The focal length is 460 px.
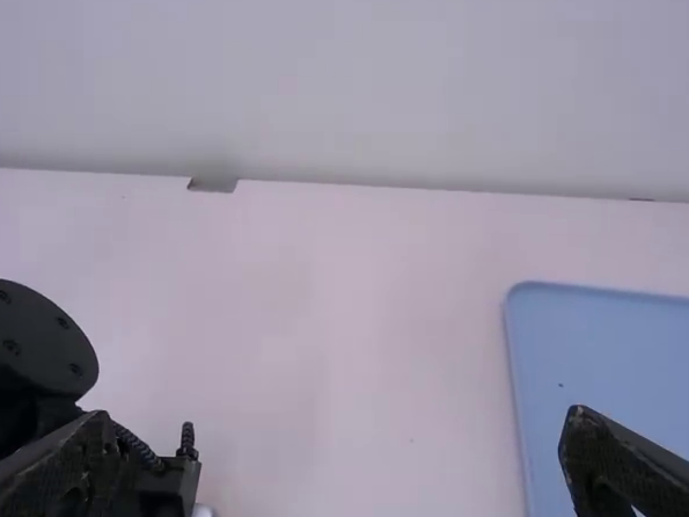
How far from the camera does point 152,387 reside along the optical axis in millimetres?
397

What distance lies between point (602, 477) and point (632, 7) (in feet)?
1.79

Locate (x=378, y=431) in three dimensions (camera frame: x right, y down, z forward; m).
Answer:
(0.028, 0.143, 0.372)

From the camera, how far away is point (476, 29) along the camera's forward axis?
0.49m

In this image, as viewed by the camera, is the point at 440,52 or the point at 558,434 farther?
the point at 440,52

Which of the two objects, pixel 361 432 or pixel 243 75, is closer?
pixel 361 432

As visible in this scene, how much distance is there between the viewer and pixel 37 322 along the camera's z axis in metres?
0.18

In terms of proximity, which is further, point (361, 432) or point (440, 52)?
point (440, 52)

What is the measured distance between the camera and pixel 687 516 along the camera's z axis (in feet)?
0.20

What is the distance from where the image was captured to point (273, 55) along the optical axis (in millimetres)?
532

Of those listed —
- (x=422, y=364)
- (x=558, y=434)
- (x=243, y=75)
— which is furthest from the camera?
(x=243, y=75)

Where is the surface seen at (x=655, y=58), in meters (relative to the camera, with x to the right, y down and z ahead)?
(0.339, -0.217, 0.500)

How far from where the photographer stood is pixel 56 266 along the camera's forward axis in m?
0.50

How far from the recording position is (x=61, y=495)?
7.6 cm

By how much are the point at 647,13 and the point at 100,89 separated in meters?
0.63

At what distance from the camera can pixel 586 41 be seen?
49.3 centimetres

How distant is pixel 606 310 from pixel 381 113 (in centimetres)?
33.9

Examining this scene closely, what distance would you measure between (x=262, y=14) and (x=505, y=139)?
328mm

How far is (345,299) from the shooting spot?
47.5 centimetres

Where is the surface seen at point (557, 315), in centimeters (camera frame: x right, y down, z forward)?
(21.5, 5.8, 45.9)

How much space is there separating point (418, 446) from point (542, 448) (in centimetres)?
9.9

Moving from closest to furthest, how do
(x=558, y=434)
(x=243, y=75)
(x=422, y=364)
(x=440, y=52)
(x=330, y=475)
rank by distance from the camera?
(x=330, y=475) < (x=558, y=434) < (x=422, y=364) < (x=440, y=52) < (x=243, y=75)

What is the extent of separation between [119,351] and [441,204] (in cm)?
41.0
